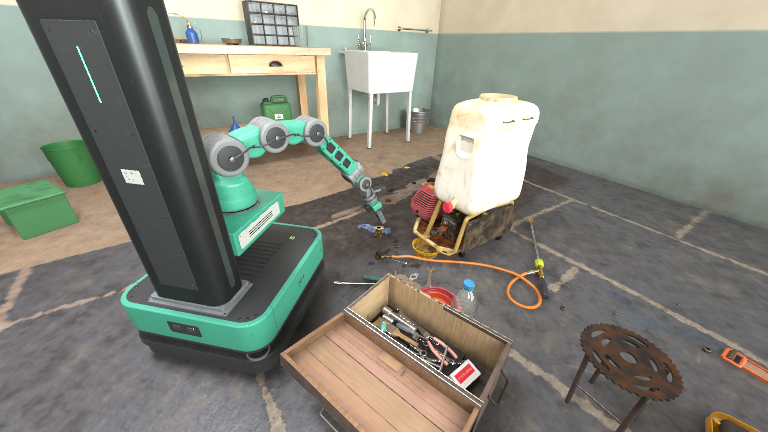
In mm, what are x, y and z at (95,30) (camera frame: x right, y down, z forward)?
(-484, -311, 495)

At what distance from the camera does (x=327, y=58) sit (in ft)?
9.600

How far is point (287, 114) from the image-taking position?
2589 mm

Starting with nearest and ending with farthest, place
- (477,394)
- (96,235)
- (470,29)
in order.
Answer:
(477,394) → (96,235) → (470,29)

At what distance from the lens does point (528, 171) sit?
2575 mm

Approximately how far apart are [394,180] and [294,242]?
51.86 inches

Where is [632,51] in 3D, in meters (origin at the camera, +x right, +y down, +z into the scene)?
(1.791, -1.186, 2.129)

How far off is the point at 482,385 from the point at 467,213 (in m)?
0.676

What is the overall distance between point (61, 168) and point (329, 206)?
1.792 metres

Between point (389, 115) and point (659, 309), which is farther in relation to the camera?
point (389, 115)

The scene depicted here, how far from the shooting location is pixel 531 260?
148.3 centimetres

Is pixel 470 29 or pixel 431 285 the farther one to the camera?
pixel 470 29

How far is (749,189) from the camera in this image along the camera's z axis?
184.5 centimetres

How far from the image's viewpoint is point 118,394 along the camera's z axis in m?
0.868

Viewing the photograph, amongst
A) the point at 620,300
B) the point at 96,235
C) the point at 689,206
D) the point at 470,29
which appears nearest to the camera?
the point at 620,300

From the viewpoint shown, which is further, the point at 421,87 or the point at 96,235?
the point at 421,87

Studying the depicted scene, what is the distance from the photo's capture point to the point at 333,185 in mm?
2194

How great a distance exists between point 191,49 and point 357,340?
6.760ft

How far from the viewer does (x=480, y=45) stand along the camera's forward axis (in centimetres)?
310.0

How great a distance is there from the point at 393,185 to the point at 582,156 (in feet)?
5.640

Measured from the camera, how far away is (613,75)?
2.254 metres

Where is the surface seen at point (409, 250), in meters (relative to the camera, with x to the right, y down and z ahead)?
(0.132, 0.178, 1.524)

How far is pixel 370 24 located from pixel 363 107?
0.807 metres
